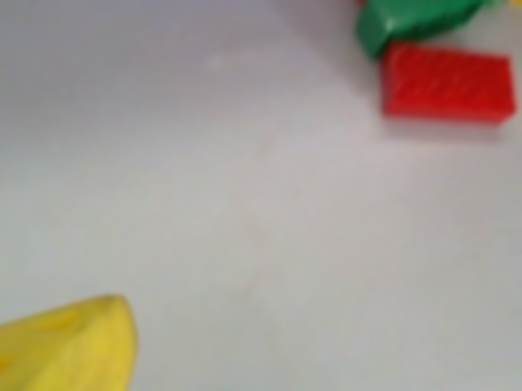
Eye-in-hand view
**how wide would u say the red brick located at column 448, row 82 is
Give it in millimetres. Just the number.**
34

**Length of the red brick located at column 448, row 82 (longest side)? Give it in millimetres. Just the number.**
65

